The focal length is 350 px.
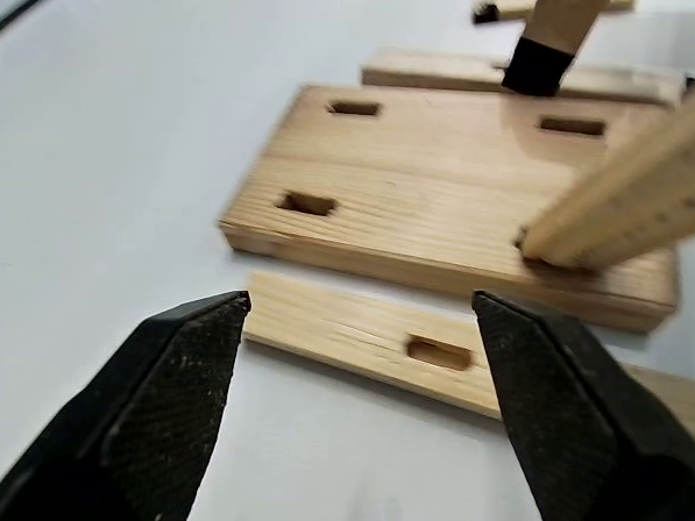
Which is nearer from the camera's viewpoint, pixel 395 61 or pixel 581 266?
pixel 581 266

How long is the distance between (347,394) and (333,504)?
43 millimetres

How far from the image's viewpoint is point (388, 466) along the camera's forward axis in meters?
0.14

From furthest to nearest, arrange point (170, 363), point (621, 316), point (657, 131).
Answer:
point (621, 316) > point (657, 131) > point (170, 363)

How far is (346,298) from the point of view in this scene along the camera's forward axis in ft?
0.57

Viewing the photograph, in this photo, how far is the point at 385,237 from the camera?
183 millimetres

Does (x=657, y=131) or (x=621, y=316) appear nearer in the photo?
(x=657, y=131)

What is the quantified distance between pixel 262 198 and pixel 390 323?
0.11 m

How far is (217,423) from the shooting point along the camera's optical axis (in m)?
0.08

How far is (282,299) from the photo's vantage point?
179 millimetres

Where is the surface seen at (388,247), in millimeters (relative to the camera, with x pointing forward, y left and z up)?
(179, -21, 7)

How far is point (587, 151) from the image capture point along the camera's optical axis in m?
0.20

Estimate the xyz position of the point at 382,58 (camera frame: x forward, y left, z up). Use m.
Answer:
(0.276, -0.027, 0.153)

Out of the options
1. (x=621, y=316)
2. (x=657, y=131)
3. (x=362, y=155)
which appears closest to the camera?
(x=657, y=131)

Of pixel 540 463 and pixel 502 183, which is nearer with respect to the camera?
pixel 540 463

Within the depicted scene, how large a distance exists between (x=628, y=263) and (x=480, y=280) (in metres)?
0.06

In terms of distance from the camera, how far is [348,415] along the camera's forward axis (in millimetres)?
158

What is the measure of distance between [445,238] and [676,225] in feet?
0.29

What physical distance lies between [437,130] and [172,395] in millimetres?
212

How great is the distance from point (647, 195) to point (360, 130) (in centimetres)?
16.5

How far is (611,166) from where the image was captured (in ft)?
0.39

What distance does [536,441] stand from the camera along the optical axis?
65 millimetres

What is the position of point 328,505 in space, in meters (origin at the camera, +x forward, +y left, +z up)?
(0.140, 0.008, -0.100)
